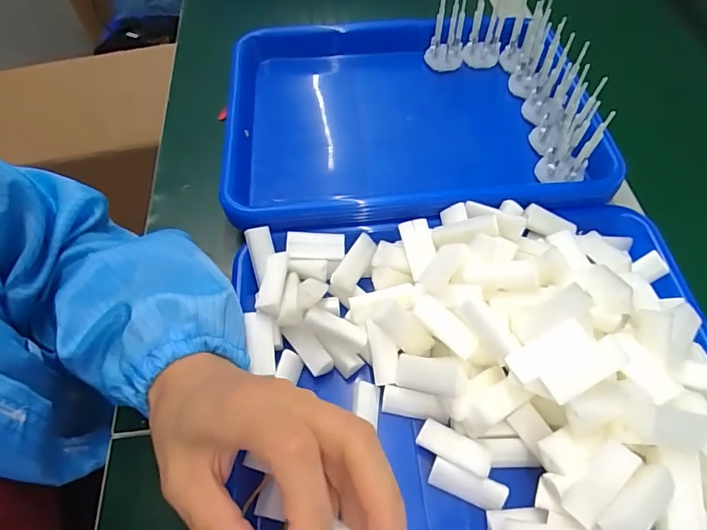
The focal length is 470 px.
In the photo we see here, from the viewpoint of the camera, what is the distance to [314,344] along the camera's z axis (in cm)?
33.0

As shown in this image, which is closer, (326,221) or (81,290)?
(81,290)

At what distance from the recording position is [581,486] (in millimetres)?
247

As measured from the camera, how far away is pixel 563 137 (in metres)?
0.38

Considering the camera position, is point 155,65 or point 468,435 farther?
point 155,65

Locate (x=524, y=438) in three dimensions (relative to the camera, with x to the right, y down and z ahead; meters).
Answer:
(0.105, 0.107, 0.291)

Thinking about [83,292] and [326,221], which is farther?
[326,221]

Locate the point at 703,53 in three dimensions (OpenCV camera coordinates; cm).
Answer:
(117.4, -71.1, 158.4)

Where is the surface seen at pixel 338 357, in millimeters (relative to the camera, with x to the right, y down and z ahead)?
(-10, 64, 327)

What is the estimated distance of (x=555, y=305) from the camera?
28.0cm

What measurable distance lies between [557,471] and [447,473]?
65mm

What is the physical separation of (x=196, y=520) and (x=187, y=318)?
0.11 metres

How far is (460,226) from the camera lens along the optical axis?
341 mm

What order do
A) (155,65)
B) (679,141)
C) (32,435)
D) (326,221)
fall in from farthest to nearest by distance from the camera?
(679,141)
(155,65)
(326,221)
(32,435)

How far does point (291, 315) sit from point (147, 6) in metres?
1.13

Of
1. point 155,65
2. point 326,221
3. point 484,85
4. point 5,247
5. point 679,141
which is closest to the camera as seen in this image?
point 5,247

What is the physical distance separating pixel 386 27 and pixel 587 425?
41.2 cm

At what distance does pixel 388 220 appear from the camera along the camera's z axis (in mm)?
379

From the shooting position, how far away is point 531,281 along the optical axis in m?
0.30

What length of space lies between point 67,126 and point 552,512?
36.76 inches

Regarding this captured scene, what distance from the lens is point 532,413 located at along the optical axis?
11.45 inches

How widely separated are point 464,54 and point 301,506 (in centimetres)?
46.6

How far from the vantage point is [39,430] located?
235 mm
